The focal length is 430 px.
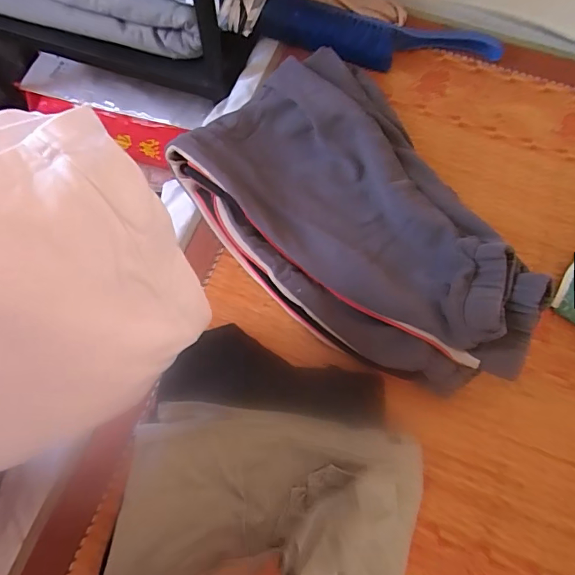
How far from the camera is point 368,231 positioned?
50.6 centimetres

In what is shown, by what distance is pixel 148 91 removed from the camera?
0.78 meters

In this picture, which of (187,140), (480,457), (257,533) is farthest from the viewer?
(187,140)

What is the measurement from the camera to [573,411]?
0.47 metres

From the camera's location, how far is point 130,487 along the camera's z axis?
1.320 ft

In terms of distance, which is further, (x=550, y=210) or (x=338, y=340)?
(x=550, y=210)

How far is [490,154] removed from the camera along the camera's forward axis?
569 mm

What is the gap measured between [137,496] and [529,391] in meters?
0.42

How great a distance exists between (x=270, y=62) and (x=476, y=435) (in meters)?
0.54

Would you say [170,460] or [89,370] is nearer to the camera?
[89,370]

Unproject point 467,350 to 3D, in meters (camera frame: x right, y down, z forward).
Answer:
(0.172, 0.060, 0.414)

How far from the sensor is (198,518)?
1.311 ft

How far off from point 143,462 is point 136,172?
0.874 feet

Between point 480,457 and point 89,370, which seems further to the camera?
point 480,457

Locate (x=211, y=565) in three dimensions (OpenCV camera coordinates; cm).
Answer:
(-6.8, 24.6, 38.3)

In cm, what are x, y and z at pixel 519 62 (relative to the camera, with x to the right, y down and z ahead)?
(32.1, -31.1, 60.1)

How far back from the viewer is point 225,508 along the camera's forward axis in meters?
0.40

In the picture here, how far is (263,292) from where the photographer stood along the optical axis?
500 millimetres

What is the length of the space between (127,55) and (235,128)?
258 millimetres

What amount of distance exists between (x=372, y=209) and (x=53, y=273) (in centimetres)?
36.1

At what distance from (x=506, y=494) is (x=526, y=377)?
0.410 feet

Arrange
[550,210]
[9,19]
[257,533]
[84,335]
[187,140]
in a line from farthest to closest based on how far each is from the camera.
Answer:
[9,19] > [550,210] > [187,140] > [257,533] > [84,335]

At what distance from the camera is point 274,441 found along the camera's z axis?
418 millimetres
